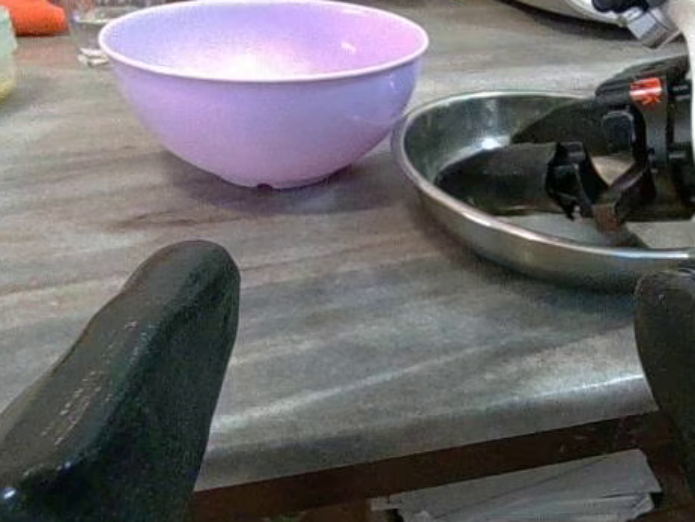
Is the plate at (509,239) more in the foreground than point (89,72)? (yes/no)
Yes.
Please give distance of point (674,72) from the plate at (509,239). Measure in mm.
Measured in 3D, the distance from point (674,72) to the plate at (509,239) is 81 millimeters.
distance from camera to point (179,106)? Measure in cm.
The distance between the lens and point (179,106) is 22.9 centimeters.
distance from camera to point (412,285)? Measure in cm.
The range from the camera to point (412,285) is 21.9 centimeters.
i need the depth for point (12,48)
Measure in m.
From the viewpoint of this photo, point (12,48) is 0.358 meters away.
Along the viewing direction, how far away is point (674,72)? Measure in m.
Point (674,72) is at a depth of 0.196 meters.
